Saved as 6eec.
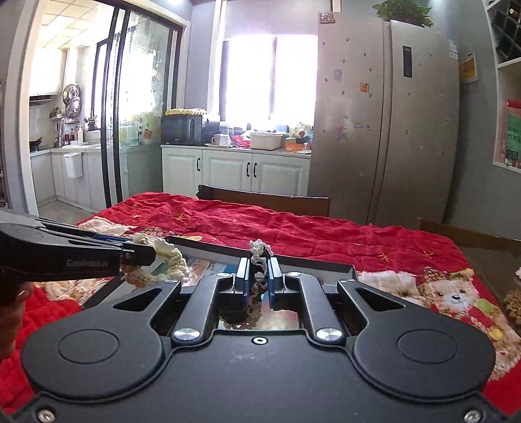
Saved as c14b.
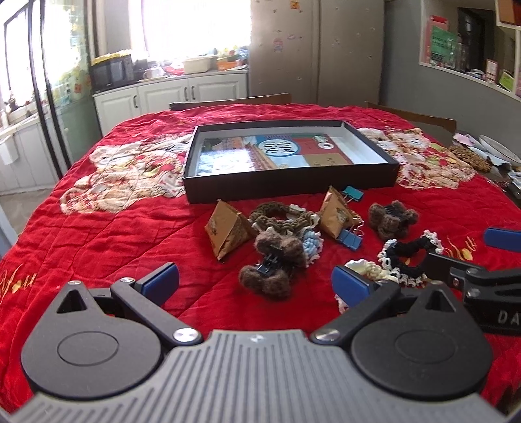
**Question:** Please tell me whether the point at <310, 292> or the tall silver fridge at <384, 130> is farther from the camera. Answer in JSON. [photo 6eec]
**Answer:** {"result": "tall silver fridge at <384, 130>"}

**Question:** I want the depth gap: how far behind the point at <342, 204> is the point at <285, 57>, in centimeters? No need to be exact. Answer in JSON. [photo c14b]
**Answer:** {"result_cm": 103}

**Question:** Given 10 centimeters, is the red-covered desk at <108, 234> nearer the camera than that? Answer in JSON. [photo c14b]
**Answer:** {"result": false}

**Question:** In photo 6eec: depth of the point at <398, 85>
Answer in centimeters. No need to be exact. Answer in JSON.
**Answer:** {"result_cm": 109}

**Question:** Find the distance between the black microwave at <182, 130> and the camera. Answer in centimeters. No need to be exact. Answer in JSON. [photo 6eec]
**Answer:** {"result_cm": 200}

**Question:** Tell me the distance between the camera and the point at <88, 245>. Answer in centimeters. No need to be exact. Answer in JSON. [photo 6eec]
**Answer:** {"result_cm": 11}

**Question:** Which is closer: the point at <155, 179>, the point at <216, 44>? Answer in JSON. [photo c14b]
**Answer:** {"result": "point at <155, 179>"}

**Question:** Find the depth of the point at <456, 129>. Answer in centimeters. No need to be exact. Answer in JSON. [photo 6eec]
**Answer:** {"result_cm": 104}

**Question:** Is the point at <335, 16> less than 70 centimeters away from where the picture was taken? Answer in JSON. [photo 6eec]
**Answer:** {"result": false}

